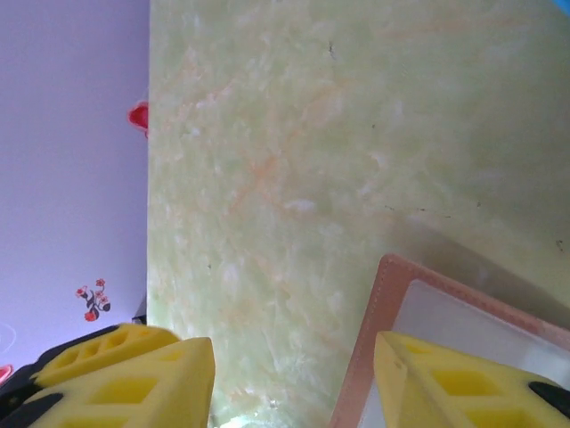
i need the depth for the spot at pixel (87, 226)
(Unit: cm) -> 48.2 centimeters.
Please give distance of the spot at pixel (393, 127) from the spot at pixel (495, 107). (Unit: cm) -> 4.4 centimeters.
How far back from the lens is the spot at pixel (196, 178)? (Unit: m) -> 0.331 meters.
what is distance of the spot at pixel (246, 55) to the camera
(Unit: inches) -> 9.8 inches.
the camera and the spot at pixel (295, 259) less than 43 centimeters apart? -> Yep.
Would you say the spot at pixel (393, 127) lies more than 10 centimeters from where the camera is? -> Yep.
